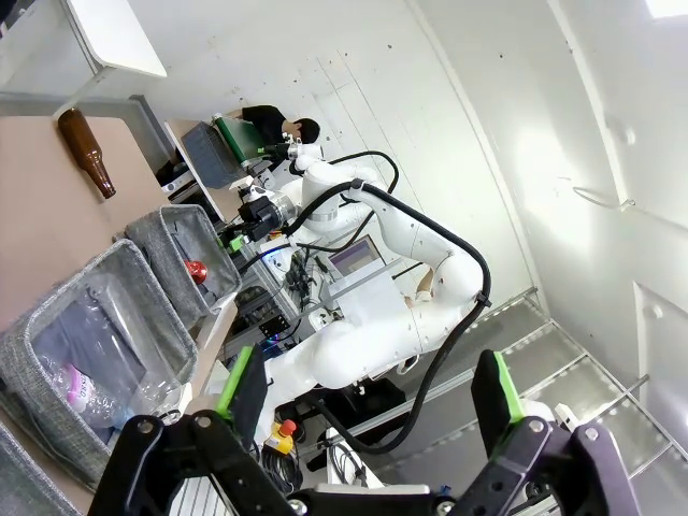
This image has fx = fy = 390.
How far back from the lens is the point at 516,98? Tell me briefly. Approximately 2.59m.
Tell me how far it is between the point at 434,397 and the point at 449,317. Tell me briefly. approx 3.17m
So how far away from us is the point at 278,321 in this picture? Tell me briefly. 2.22m, roughly.
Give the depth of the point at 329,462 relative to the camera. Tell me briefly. That's 1.07m.
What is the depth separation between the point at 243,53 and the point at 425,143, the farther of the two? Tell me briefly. 0.52m more distance.
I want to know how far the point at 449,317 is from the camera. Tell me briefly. Estimated at 0.85m.
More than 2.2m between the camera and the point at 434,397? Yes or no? yes
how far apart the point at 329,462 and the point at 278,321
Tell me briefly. Somewhere around 1.23m.
